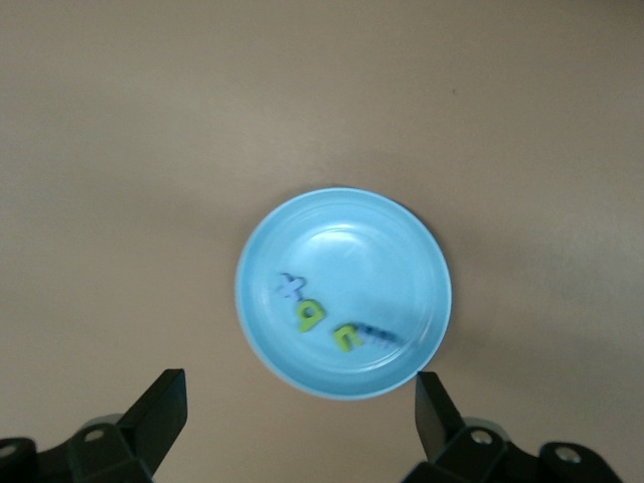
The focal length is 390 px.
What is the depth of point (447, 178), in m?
0.356
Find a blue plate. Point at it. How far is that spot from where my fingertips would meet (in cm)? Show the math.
Where the fingertips would meet: pixel (300, 393), depth ≈ 16.4 cm
Blue plate: pixel (343, 291), depth ≈ 38.1 cm
Forward = object depth - fingertip depth = 38.1 - 16.4 = 21.7 cm
Right of the fingertips ≈ 2.8 cm
Down from the fingertips ≈ -1.8 cm
Total distance = √(forward² + right² + down²) = √(21.7² + 2.8² + (-1.8)²) = 22.0 cm
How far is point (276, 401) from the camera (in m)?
0.413
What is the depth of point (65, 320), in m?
0.449
